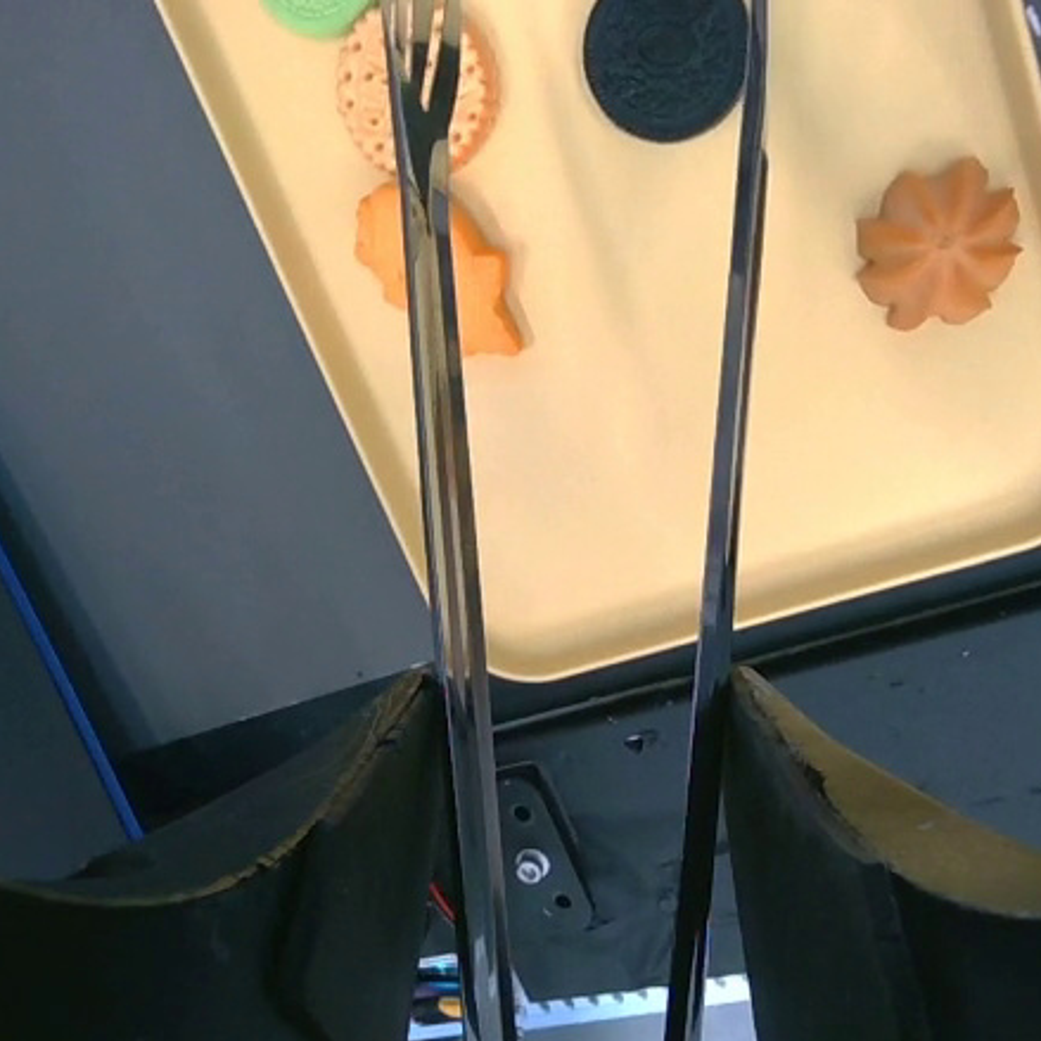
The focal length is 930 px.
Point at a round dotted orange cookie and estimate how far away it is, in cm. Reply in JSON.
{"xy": [363, 65], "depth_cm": 26.8}
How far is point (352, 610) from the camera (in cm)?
34.8
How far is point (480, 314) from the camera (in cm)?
28.4
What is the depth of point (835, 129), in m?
0.254
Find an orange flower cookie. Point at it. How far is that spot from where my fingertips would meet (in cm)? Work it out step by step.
Where the fingertips would meet: at (580, 690), depth ≈ 14.9 cm
Orange flower cookie: at (937, 250), depth ≈ 24.9 cm
Forward = object depth − fingertip depth = 24.9 − 14.9 = 10.0 cm
Right of the fingertips ≈ 9.7 cm
Down from the fingertips ≈ -10.6 cm
Straight-line distance = √(forward² + right² + down²) = √(10.0² + 9.7² + (-10.6)²) = 17.5 cm
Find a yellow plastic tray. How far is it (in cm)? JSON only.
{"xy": [937, 449], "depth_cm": 27.5}
